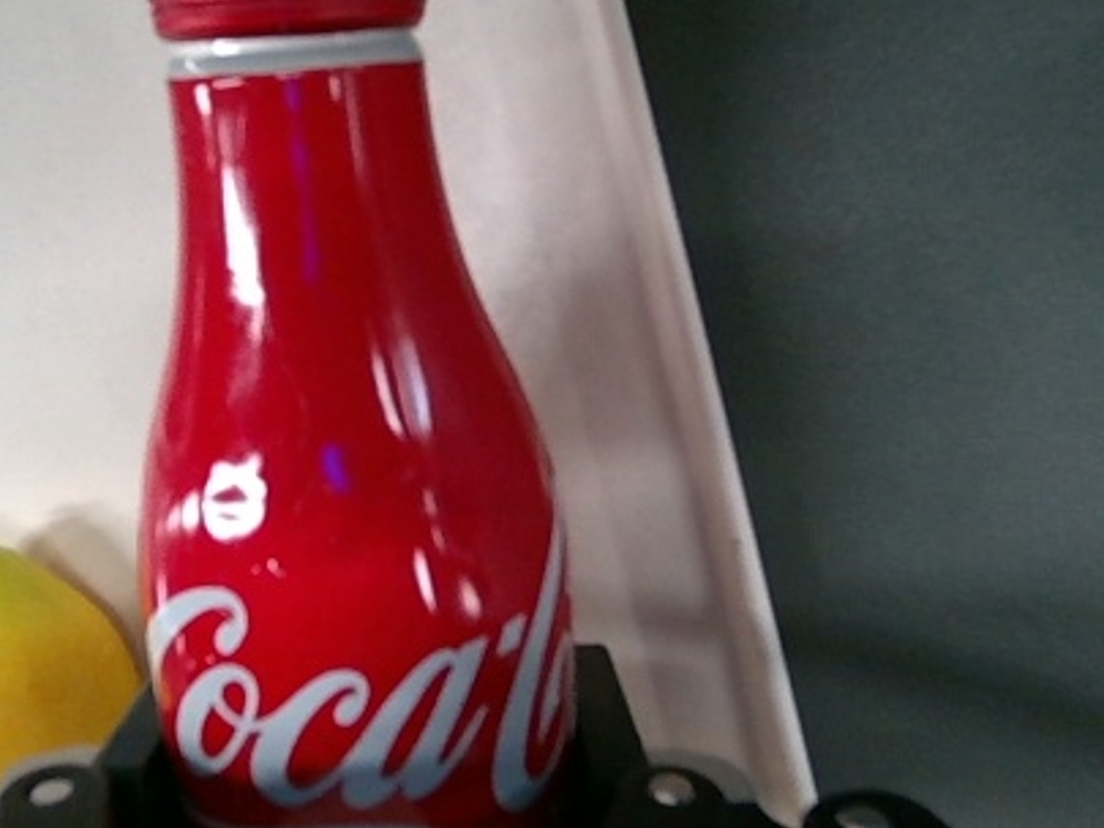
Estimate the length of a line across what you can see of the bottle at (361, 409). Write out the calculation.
True size ~ 3.7 cm
Edge pixels: (155, 421), (525, 401)
Apparent size = sqrt((525 - 155)**2 + (421 - 401)**2) = 371 px
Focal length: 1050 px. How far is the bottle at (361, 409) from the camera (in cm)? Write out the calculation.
Depth = focal length * true size / apparent size = 1050 * 3.7 / 371 = 10.5 cm
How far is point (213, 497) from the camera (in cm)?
9.9
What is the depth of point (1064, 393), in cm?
15.0
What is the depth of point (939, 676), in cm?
16.3
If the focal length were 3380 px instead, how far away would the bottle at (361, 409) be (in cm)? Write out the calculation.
Depth = focal length * true size / apparent size = 3380 * 3.7 / 371 = 33.7 cm
